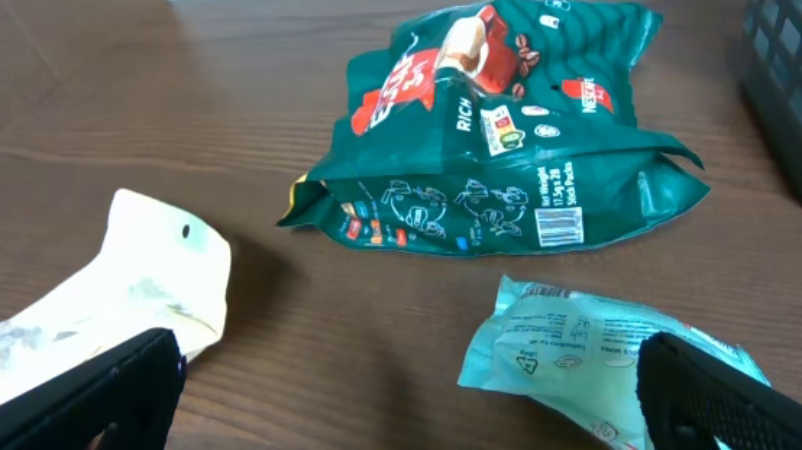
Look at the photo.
Work out how far the gripper fingertips are from the packet at x=494, y=158. I need it in inches. Return JSON.
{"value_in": 6.0}
